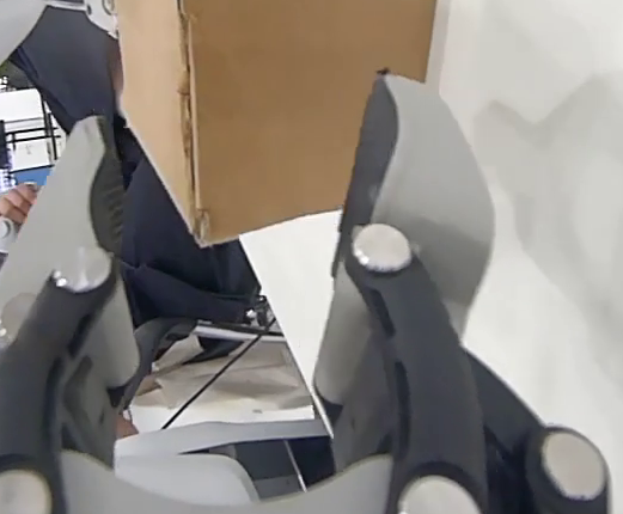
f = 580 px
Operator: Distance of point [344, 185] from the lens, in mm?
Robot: approximately 186 millimetres
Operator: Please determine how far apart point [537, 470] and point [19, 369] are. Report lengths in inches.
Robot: approximately 2.5 inches
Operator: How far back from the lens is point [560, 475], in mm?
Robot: approximately 75 millimetres
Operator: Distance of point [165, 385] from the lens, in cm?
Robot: approximately 96.9 centimetres
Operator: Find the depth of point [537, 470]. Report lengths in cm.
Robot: approximately 7.5 centimetres
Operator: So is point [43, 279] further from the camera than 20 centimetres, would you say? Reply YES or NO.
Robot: NO
